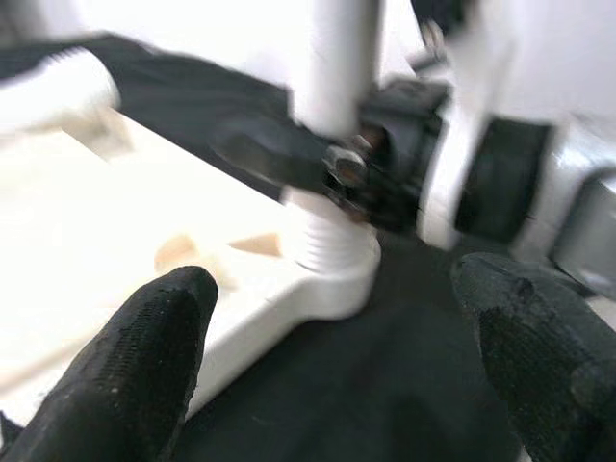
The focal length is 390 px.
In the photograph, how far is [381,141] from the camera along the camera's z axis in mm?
133

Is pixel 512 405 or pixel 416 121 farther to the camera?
pixel 416 121

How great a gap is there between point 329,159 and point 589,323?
96 mm

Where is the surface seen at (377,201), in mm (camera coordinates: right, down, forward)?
(24, -11, 140)

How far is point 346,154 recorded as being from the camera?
0.137 meters

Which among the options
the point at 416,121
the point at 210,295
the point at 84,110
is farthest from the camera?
the point at 84,110

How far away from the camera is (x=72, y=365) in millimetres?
66

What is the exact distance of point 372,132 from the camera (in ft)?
0.445

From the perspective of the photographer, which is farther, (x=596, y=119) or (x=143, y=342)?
(x=596, y=119)

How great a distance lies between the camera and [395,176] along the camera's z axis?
133 millimetres

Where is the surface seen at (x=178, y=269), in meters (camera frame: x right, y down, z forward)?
(-0.032, 0.009, 0.093)

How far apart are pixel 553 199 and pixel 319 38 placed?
9.3 cm

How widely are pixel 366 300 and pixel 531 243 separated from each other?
5.17 inches

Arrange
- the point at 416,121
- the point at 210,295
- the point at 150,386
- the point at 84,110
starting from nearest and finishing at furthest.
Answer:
the point at 150,386
the point at 210,295
the point at 416,121
the point at 84,110

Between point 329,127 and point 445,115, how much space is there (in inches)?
1.63

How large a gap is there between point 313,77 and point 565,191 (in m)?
0.090

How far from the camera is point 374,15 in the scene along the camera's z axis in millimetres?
134

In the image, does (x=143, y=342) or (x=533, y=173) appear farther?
(x=533, y=173)

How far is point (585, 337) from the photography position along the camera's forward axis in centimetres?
6.3

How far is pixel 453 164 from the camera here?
0.393 feet

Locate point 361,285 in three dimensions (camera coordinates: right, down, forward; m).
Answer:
(0.027, 0.029, 0.217)

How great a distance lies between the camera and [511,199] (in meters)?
0.122
